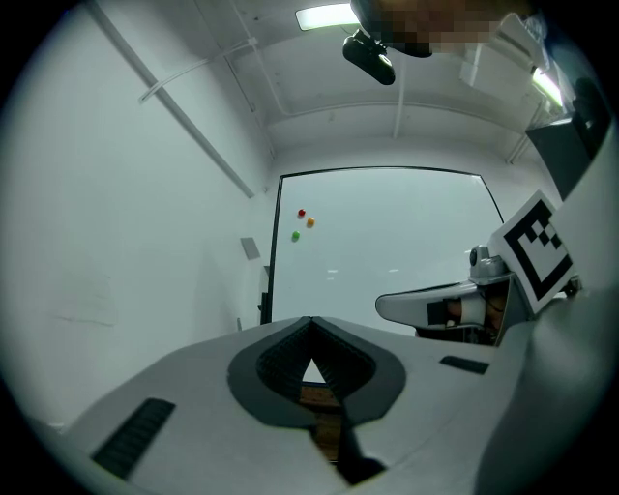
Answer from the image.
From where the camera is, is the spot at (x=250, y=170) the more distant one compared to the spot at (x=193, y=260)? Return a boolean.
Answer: true
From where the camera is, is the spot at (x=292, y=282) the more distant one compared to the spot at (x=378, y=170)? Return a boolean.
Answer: false
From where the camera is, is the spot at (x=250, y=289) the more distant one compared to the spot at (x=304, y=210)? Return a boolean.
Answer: true
